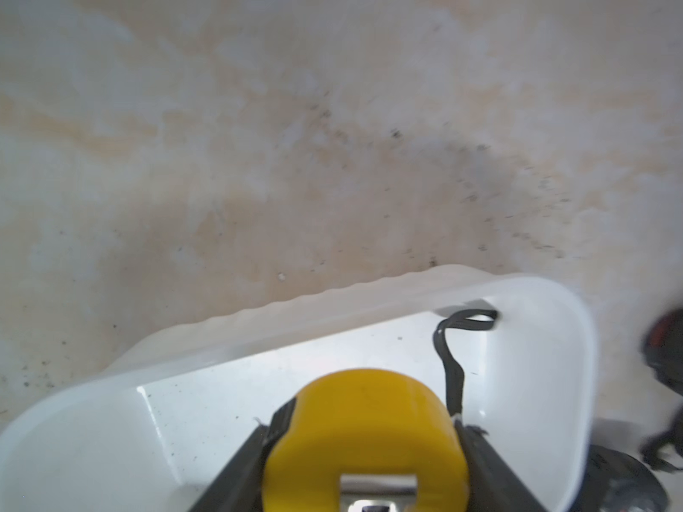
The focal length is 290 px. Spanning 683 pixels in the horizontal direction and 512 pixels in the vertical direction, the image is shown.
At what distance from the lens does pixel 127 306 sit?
0.148m

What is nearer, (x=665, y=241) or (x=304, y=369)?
(x=304, y=369)

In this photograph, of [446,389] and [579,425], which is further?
[446,389]

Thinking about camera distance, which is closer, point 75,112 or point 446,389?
point 75,112

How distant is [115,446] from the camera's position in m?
0.138

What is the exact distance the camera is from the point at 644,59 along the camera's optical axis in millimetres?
159

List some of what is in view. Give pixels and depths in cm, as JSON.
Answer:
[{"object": "yellow tape measure", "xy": [365, 426], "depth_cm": 6.6}]

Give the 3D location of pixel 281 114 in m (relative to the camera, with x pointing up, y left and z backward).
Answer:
(0.061, 0.027, -0.139)

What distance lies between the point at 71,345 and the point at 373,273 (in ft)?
0.517

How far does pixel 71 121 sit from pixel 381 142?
0.134 meters

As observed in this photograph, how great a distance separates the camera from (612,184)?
17.4 centimetres

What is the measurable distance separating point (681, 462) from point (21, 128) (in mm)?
515

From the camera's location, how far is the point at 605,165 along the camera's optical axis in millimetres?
170

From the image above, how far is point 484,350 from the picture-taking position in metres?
0.186

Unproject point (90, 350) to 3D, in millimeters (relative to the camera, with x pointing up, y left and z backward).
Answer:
(-45, 127, -150)

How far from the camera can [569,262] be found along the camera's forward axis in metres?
0.182

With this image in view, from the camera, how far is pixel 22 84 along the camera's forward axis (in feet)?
0.406

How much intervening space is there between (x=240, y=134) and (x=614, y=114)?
8.25 inches
